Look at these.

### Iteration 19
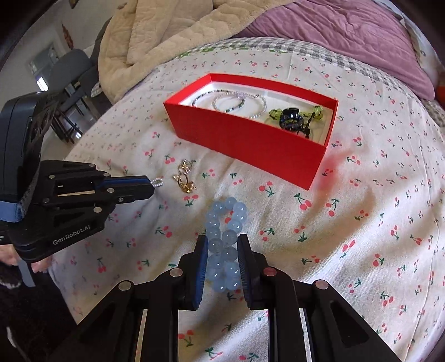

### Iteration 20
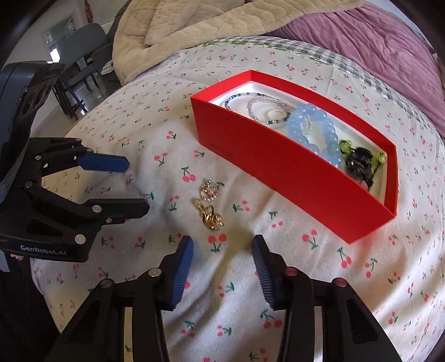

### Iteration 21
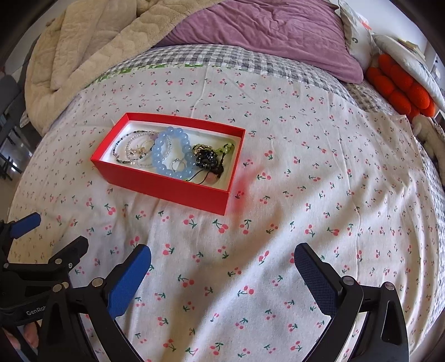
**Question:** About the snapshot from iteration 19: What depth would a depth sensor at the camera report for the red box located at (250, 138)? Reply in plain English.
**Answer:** Its depth is about 14.3cm.

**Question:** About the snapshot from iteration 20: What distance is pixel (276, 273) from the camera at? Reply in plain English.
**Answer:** Maybe 7.6cm.

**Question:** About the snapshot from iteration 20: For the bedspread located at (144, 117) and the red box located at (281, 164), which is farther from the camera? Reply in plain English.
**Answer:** The bedspread is farther.

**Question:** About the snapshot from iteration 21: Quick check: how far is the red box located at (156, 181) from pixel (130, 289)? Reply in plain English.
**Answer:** I get 11.6cm.

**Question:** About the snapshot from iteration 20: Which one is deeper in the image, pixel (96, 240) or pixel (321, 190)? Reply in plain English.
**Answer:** Pixel (96, 240) is deeper.

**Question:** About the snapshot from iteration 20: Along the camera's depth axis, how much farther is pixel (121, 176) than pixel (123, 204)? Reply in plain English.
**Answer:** 4.4cm behind.

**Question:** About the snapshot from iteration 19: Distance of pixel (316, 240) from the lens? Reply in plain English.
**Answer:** Its depth is about 11.8cm.

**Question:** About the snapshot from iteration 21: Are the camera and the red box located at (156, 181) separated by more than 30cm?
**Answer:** No.

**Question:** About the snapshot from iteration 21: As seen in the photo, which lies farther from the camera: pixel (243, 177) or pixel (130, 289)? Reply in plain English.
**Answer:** I think pixel (243, 177).

